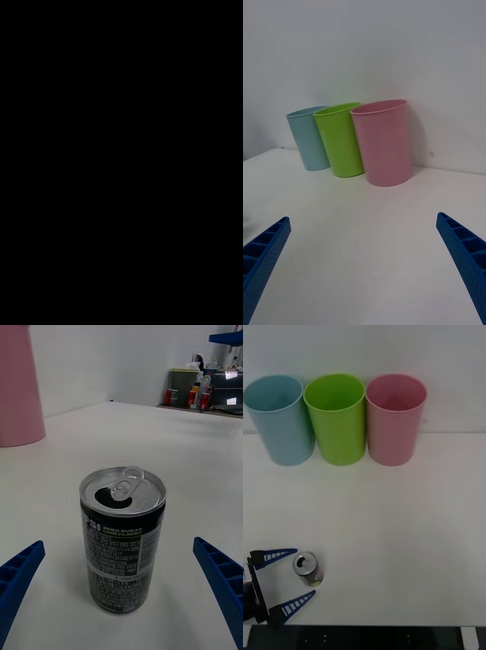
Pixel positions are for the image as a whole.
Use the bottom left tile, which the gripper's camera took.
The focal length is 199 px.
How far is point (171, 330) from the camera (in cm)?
126.1
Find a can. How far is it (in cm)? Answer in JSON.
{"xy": [122, 538], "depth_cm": 10.9}
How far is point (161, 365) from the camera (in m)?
1.286
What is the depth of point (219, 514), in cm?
25.9
